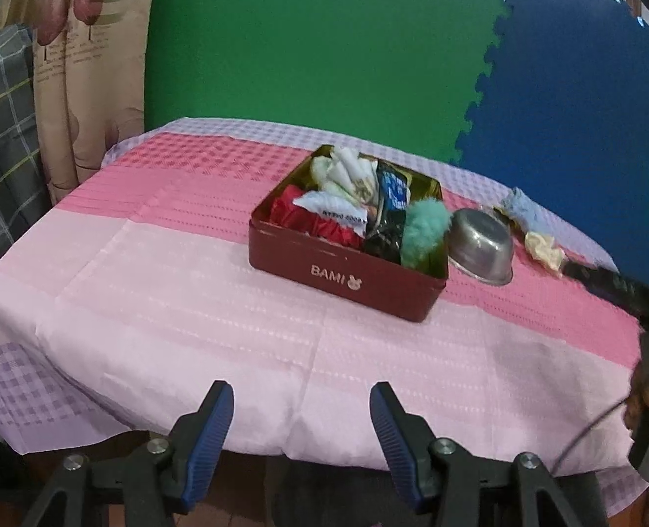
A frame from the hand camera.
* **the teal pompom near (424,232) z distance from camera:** 30.0 cm
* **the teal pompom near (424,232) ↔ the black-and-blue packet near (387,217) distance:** 4.2 cm
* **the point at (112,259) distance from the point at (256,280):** 16.3 cm
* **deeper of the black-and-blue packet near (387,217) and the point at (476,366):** The black-and-blue packet near (387,217)
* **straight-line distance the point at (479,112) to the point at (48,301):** 79.5 cm
